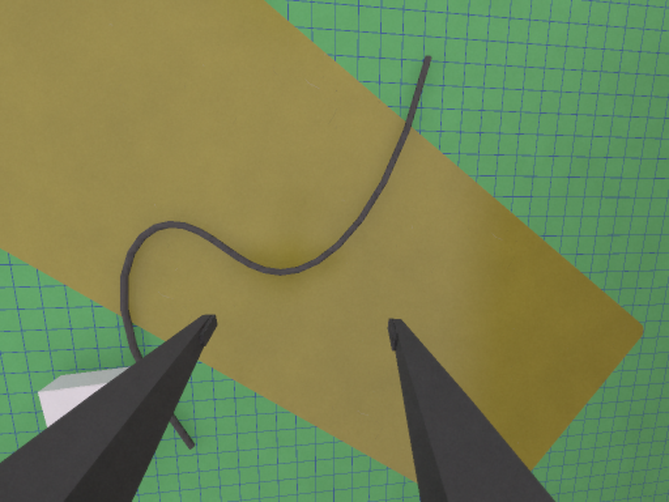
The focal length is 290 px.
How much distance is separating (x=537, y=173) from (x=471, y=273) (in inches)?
3.93

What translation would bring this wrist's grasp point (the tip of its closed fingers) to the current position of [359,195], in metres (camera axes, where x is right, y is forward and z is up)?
(0.035, 0.098, 0.075)

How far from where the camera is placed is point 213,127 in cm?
21.2

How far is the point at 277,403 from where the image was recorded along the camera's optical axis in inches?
9.88

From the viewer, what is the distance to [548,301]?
0.266 meters

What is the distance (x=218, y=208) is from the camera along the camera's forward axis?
221 mm

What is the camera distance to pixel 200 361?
0.780 ft

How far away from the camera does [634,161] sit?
0.255 meters

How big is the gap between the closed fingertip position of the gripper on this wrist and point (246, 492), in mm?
231

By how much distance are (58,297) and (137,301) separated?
0.180 ft

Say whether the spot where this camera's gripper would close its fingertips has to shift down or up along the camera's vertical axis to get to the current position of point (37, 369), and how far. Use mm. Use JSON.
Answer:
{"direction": "down", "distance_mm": 58}

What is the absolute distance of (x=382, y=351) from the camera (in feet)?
0.836

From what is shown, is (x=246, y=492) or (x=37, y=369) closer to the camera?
(x=37, y=369)

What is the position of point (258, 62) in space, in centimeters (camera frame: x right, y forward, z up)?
(-5.4, 20.8, 13.4)

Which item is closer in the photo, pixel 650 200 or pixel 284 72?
pixel 284 72

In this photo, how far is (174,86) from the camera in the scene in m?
0.205

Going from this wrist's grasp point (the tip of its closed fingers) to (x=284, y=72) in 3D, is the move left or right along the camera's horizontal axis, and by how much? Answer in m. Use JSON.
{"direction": "left", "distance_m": 0.021}

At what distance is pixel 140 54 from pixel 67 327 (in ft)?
0.670

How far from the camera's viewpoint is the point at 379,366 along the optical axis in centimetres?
25.7

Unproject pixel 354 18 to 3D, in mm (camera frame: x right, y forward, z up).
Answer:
(15, 212, 167)

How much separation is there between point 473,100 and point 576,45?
94mm

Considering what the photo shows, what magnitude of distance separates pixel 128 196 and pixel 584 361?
0.419m

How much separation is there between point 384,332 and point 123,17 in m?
0.295

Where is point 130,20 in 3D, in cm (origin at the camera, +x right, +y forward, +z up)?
(-13.6, 19.6, 15.3)
